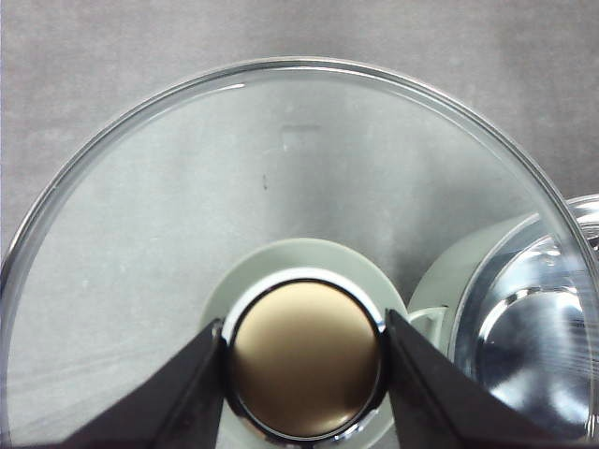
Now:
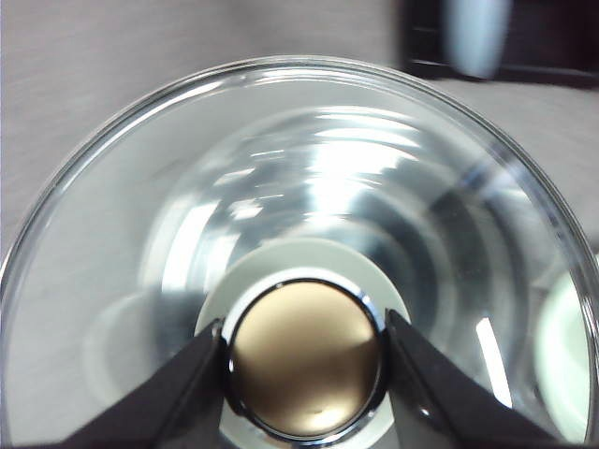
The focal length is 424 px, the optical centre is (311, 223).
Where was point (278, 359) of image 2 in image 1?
moved
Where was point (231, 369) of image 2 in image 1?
moved
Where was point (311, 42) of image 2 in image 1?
[584, 118]
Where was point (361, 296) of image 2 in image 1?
moved
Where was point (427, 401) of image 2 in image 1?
on the gripper
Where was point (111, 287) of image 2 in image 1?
hidden
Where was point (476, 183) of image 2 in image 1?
out of view
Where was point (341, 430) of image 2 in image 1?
moved
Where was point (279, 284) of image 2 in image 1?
moved
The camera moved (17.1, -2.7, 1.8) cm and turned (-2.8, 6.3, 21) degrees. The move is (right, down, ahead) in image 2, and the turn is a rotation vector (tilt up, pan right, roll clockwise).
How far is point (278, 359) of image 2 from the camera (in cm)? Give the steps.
Same point in image 1: it moved, so can't triangulate
Depth by eye ~ 10.2 cm
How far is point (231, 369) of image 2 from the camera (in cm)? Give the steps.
Same point in image 1: it moved, so can't triangulate
Depth by eye ~ 10.2 cm
